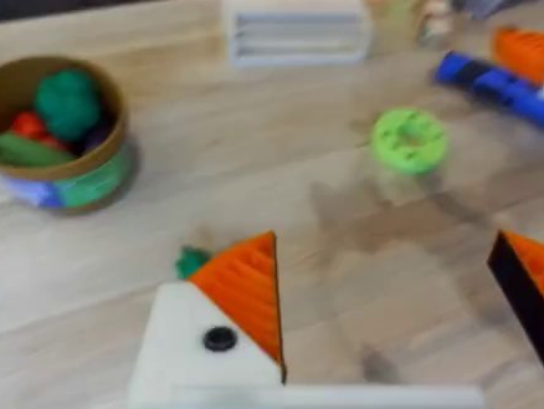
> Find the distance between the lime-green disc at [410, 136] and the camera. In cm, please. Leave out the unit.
56
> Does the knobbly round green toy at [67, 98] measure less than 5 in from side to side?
yes
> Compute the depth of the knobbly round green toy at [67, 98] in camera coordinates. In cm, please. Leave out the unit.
41
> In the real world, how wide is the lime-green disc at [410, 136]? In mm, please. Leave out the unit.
89
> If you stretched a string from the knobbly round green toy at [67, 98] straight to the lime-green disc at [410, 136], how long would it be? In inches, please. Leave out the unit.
15
